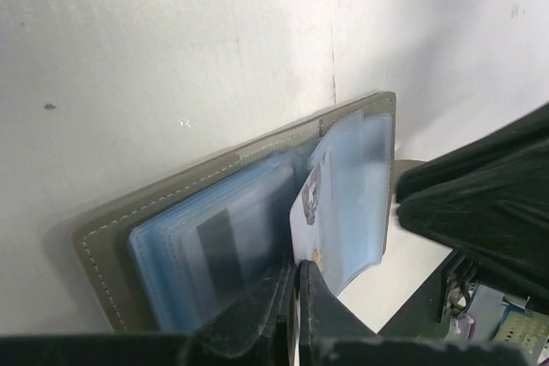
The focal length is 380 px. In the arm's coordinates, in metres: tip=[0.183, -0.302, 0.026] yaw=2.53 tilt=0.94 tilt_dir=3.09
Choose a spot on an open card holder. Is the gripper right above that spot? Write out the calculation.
Open card holder: pixel (105, 248)
Going straight down, the gripper lands at: (265, 247)
Error right in the picture ≈ -0.061 m
Error up in the picture ≈ 0.027 m
Picture right, in the arm's axes = (cos(yaw), sin(yaw)) = (cos(2.53), sin(2.53)) = (-0.819, 0.574)
Picture up, in the arm's axes = (-sin(yaw), cos(yaw)) = (-0.574, -0.819)
Move = error right × picture right + error up × picture up = -0.061 × (-0.819, 0.574) + 0.027 × (-0.574, -0.819) = (0.034, -0.057) m
Goal = tip + move = (0.183, -0.302) + (0.034, -0.057) = (0.217, -0.359) m
Distance to move = √(0.034² + (-0.057)²) = 0.066 m
Lined up (within 0.02 m)? 0.066 ≥ 0.02, so no
